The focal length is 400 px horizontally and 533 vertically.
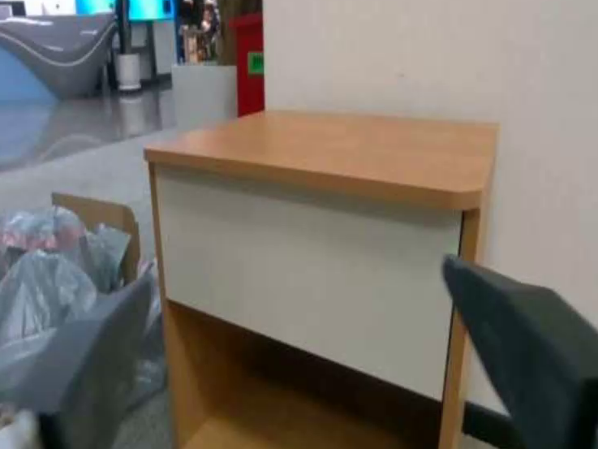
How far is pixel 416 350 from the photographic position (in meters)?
0.396

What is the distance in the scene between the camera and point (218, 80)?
110.0cm

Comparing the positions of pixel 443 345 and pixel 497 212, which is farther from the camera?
pixel 497 212

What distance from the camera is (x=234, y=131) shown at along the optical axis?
1.888 ft

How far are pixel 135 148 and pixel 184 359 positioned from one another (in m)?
2.533

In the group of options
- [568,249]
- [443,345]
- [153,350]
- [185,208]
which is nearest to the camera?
[443,345]

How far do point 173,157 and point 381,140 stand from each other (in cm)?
25.8

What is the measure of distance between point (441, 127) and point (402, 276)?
0.913ft

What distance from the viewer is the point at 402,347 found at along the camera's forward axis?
402mm

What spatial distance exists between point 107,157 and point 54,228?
75.68 inches

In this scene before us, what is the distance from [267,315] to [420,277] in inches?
7.18

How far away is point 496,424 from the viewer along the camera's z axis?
2.377ft

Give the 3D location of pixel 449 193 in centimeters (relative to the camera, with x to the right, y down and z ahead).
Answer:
(12.2, -1.9, 33.3)

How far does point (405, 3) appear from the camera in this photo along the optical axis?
64.2cm

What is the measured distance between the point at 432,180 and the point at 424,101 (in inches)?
13.14

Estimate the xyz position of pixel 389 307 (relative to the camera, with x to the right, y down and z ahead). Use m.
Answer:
(0.089, 0.062, 0.399)

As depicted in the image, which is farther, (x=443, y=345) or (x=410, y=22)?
(x=410, y=22)

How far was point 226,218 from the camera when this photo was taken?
46.2cm

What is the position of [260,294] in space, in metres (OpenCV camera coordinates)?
(-0.048, 0.062, 0.467)

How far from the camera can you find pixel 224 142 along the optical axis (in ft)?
1.663

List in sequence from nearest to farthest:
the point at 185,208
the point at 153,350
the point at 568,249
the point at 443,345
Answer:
the point at 443,345 → the point at 185,208 → the point at 568,249 → the point at 153,350

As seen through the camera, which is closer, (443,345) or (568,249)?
(443,345)

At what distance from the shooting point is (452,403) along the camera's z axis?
393 millimetres
